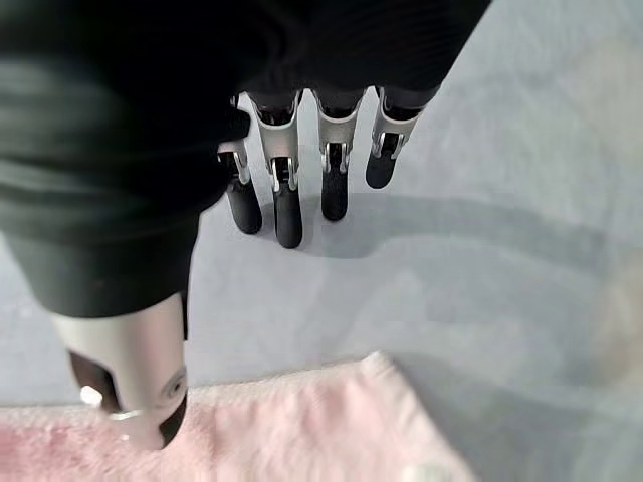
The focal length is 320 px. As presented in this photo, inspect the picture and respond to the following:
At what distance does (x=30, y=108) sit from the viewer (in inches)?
1.49

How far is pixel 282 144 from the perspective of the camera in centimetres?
14.0

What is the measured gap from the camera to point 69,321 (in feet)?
0.183

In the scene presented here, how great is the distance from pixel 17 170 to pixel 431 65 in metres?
0.082

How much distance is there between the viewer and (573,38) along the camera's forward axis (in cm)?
26.7

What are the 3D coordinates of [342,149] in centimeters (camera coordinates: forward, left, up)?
(15.4, -1.8, 5.2)

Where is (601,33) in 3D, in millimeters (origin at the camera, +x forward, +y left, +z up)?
(277, -265, 200)

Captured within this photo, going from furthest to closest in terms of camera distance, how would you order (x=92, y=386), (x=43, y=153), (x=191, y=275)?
(x=191, y=275), (x=92, y=386), (x=43, y=153)

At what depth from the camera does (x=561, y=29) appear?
0.262 meters

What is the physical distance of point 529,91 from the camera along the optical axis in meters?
0.256

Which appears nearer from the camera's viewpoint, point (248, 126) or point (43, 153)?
point (43, 153)

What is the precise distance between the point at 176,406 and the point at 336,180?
5.14 inches

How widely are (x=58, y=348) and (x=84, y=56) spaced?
190mm

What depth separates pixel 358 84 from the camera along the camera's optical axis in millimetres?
76

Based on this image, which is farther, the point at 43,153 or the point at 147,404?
the point at 147,404

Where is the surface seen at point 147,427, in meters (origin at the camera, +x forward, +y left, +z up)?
(0.076, 0.038, -0.041)

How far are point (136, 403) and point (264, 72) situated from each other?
0.073 m

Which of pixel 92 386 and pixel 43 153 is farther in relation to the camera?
pixel 92 386

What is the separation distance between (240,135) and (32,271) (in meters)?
0.043

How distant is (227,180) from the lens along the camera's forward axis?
0.064 meters

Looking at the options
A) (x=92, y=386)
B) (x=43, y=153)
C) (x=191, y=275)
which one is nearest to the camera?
(x=43, y=153)

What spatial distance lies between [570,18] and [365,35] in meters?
0.335

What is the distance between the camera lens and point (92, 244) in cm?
4.8
